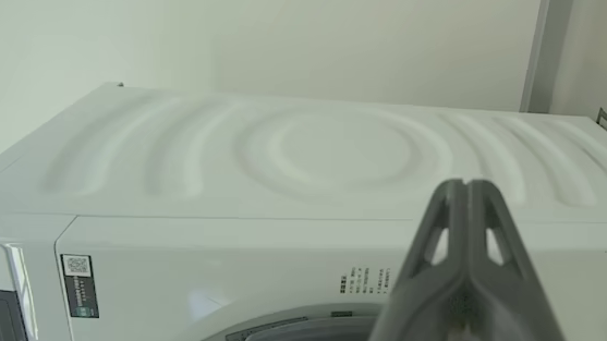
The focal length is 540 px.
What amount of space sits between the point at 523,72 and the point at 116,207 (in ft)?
2.479

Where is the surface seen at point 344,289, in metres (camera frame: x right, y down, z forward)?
(0.036, 0.107, 0.486)

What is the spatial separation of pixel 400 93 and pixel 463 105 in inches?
4.98

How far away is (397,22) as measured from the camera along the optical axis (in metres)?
0.964

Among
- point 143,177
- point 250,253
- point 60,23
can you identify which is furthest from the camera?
point 60,23

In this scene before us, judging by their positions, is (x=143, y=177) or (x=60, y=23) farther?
(x=60, y=23)

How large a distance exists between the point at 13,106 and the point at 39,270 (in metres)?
0.643

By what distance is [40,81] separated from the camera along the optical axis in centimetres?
105.6

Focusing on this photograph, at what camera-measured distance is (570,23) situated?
0.970 meters

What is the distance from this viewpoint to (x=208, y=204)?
561mm

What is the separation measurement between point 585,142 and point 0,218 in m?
0.678

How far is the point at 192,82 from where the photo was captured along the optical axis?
1.036m

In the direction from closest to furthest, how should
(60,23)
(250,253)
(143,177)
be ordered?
1. (250,253)
2. (143,177)
3. (60,23)

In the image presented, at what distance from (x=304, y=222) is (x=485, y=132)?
1.047ft

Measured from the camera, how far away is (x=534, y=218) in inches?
19.69

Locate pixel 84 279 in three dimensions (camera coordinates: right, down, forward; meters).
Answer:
(-0.183, 0.094, 0.516)

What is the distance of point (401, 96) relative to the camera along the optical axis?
39.74 inches

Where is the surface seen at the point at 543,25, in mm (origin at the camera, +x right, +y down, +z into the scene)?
(444, -280, 946)

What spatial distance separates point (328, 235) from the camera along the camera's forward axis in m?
0.500

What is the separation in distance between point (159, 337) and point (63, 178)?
0.670 feet

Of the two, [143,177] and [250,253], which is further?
[143,177]

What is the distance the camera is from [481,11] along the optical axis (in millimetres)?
943
